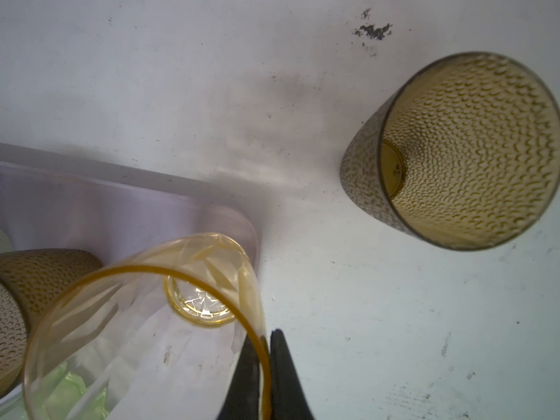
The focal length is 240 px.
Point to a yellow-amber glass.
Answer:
(148, 327)

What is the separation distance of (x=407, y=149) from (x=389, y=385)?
18.7 centimetres

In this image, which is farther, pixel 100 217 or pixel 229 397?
pixel 100 217

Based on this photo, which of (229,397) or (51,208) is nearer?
(229,397)

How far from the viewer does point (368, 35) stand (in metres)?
0.191

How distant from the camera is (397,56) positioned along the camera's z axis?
193 millimetres

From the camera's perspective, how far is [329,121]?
19.4 cm

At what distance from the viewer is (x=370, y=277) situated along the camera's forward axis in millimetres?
204

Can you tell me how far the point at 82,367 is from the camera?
9.0 centimetres

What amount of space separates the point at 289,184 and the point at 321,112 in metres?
0.060

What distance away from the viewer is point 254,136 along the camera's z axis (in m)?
0.191

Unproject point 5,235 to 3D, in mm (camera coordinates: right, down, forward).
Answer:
(-229, 19, 181)

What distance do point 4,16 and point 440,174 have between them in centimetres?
34.9

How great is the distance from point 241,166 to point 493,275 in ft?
0.741

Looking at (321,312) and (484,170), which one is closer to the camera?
(484,170)

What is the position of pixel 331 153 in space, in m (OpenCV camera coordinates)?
(0.042, -0.043, 0.195)

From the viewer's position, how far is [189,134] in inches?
7.39

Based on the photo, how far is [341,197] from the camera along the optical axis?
0.650 feet
